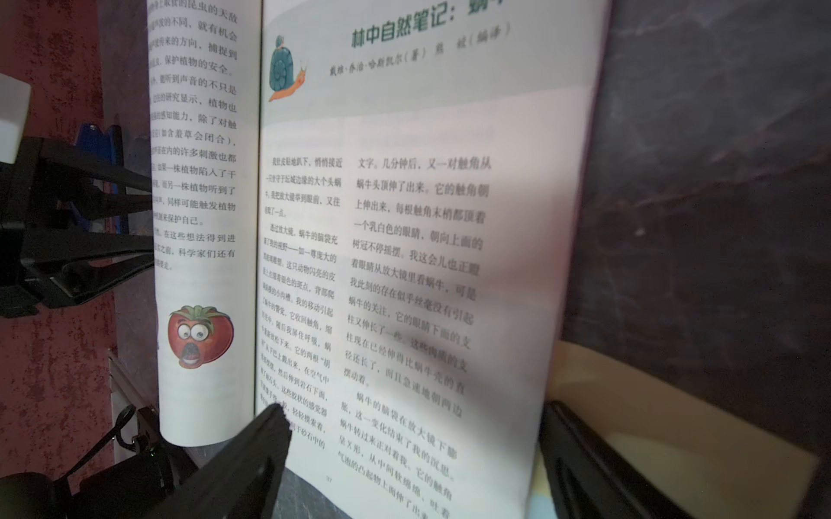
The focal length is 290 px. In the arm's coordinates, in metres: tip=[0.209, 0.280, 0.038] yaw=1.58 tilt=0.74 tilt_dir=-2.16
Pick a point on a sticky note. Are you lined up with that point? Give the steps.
Sticky note: at (675, 404)
Going straight down, the gripper lands at: (446, 392)
Error right in the image ≈ 0.066 m
Error up in the image ≈ 0.015 m, after correcting for the viewing angle (in raw pixels, the point is below the landing spot)
Image right, in the arm's axes = (cos(yaw), sin(yaw)) = (cos(1.58), sin(1.58)) = (-0.009, 1.000)
Image up, in the arm's axes = (-sin(yaw), cos(yaw)) = (-1.000, -0.009)
Move = error right × image right + error up × image up = 0.066 × (-0.009, 1.000) + 0.015 × (-1.000, -0.009) = (-0.016, 0.066) m
Target = tip + move = (0.209, 0.280) + (-0.016, 0.066) = (0.193, 0.346) m
Distance to move = √((-0.016)² + 0.066²) = 0.068 m
Lined up (within 0.02 m)? 0.068 ≥ 0.02, so no
